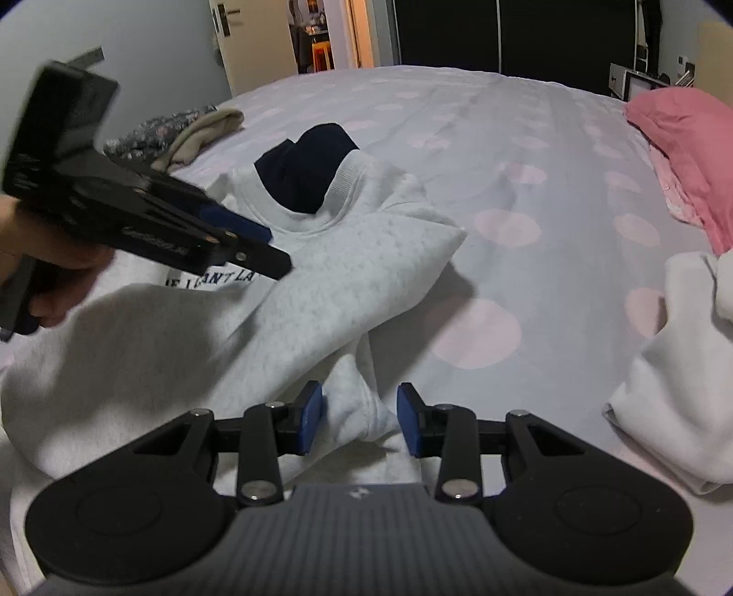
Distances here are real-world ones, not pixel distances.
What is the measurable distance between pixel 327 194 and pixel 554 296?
0.719 ft

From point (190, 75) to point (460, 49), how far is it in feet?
5.537

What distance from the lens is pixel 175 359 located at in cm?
21.0

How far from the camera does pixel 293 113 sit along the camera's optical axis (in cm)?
72.5

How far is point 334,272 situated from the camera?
18.3cm

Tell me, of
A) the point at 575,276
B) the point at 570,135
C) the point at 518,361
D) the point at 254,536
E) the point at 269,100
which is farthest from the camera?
the point at 269,100

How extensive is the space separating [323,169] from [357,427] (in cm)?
24.4

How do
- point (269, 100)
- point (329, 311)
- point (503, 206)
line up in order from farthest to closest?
point (269, 100) > point (503, 206) > point (329, 311)

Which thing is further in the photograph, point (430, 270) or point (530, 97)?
point (530, 97)

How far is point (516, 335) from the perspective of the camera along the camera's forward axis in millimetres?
226

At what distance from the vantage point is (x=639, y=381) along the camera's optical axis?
0.156 meters

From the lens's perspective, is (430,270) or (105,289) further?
(105,289)

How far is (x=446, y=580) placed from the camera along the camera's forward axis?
0.034 meters

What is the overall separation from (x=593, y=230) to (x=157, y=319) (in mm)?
426

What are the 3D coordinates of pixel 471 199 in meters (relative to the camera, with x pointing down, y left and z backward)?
(-0.123, -0.126, -0.358)

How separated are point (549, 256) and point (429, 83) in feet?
2.754

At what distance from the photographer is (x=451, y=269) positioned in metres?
0.283

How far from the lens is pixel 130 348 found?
212 millimetres

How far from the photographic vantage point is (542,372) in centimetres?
20.2

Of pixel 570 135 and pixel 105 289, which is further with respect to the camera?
pixel 570 135

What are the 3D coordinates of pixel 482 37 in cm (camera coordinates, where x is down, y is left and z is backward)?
(-165.5, -74.2, -147.9)

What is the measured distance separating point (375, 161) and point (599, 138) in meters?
0.558

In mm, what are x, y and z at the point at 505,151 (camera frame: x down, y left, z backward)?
(-243, -226, -451)
